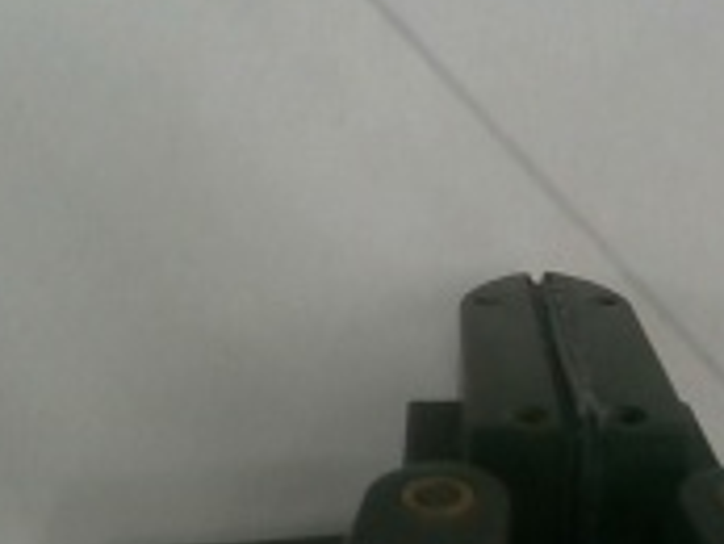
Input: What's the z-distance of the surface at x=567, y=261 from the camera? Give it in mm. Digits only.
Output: 113
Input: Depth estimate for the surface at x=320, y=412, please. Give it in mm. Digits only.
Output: 116
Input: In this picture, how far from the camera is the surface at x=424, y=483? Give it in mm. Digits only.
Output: 72
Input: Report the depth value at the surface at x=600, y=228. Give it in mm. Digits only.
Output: 113
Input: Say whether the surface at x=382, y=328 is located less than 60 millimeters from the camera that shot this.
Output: No
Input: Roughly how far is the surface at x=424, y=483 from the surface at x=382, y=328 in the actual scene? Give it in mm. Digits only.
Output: 45
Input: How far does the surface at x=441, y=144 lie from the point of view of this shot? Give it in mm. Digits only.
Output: 118
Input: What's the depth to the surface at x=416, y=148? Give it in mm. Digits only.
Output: 119
